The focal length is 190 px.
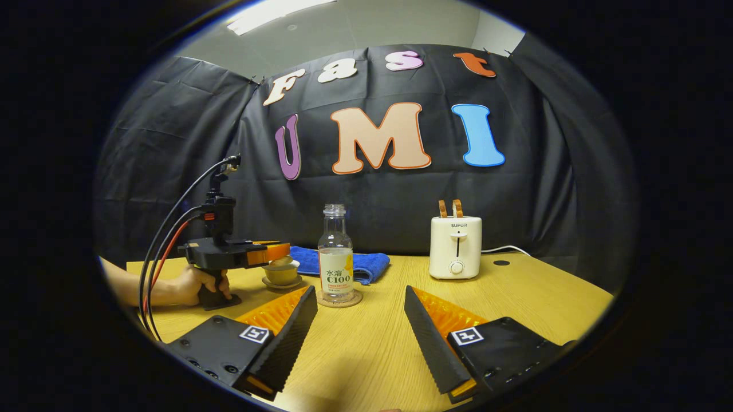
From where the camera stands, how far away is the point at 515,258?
1.589 feet

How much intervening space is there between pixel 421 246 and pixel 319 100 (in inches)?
35.96

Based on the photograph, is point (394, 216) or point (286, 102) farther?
point (286, 102)

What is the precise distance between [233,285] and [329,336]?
302 millimetres

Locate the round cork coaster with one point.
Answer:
[341,300]

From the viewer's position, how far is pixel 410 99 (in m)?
0.628

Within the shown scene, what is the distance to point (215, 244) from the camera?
24.7cm

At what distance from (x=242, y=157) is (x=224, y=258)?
38.23 inches

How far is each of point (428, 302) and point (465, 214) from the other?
22.63 inches

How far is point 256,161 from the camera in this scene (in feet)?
2.817

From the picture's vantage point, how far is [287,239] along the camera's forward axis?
0.824m

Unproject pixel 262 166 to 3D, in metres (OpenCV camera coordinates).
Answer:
(-0.568, -0.271, 0.843)

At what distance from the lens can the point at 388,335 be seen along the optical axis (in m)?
0.210

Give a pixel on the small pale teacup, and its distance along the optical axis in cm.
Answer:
(280, 273), 34.1 cm

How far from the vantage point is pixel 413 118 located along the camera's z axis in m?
0.626

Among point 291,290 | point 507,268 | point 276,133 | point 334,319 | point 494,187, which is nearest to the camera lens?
point 334,319

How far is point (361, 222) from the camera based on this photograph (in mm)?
720

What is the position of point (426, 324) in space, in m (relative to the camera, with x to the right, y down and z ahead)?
(0.037, 0.081, 0.090)

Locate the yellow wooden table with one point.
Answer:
[515, 286]

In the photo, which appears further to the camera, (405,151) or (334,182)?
(334,182)
